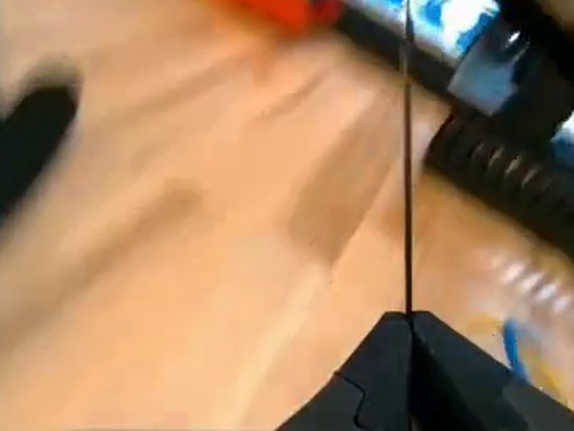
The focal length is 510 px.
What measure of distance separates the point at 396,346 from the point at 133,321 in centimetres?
13.5

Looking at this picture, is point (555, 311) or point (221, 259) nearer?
point (221, 259)

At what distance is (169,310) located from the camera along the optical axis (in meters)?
0.204

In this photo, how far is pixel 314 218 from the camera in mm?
285

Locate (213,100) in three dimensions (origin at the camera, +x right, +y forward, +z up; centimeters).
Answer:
(-4.4, 32.8, 7.1)

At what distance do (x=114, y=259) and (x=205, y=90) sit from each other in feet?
0.514

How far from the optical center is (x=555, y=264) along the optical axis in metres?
0.354

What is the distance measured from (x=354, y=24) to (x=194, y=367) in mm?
409

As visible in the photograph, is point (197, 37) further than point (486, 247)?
Yes

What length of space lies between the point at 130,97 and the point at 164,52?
6.6cm

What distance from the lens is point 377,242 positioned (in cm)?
29.2

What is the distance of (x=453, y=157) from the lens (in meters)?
0.371

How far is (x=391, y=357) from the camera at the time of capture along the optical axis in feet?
0.256

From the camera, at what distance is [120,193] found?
240 mm

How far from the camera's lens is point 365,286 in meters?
0.260

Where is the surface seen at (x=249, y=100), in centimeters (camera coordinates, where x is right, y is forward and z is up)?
(-2.3, 34.7, 7.6)

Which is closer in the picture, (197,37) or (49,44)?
(49,44)

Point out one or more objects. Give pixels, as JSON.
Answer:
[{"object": "thin dark strip", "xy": [407, 146]}]
